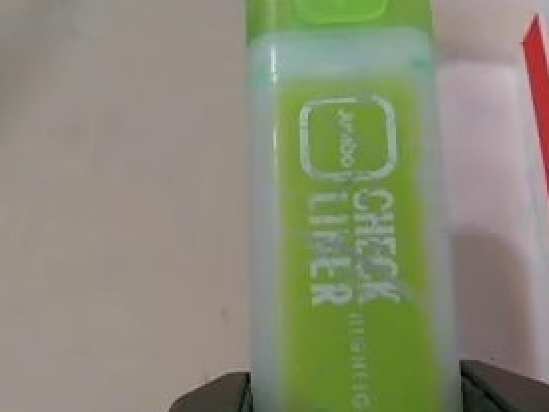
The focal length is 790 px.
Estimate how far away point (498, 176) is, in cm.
17.5
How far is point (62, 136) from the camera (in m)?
0.181
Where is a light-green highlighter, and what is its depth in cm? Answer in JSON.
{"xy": [351, 249], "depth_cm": 9.1}
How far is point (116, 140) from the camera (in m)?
0.181
